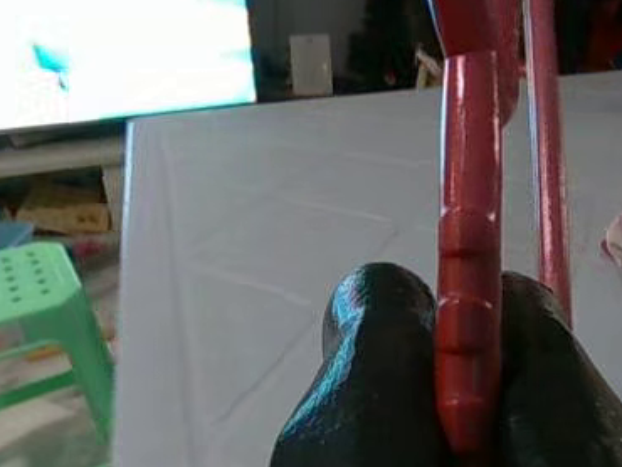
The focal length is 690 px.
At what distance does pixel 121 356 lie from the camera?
0.307 metres

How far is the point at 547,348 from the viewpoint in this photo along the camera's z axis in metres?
0.067

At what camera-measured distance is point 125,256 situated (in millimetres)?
404

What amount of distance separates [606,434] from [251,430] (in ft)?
0.698

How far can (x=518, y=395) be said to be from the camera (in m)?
0.063

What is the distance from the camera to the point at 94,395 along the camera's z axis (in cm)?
107.4

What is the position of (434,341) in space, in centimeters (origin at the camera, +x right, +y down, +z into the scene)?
(1.3, 1.2, 7.2)

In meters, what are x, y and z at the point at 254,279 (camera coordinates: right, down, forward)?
(-0.029, 0.025, 0.372)

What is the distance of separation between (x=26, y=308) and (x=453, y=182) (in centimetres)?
103.5

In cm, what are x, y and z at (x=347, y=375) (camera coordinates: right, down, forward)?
(0.4, 1.4, 6.7)

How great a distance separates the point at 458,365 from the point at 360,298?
0.019 meters

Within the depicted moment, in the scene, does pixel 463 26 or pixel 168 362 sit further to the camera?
pixel 168 362

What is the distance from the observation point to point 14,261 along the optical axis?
1.152 metres

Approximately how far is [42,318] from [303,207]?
2.214ft

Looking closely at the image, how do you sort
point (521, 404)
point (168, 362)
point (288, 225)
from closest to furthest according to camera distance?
point (521, 404) < point (168, 362) < point (288, 225)

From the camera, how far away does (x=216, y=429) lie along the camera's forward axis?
0.259 meters

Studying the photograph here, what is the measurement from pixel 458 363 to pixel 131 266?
0.346 metres

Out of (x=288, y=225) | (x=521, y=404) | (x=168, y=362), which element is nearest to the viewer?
(x=521, y=404)

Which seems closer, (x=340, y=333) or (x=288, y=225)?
(x=340, y=333)

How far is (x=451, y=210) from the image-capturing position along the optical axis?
0.067m

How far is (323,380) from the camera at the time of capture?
70 mm

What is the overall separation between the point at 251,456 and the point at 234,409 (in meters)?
0.029

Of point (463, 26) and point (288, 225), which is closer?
point (463, 26)
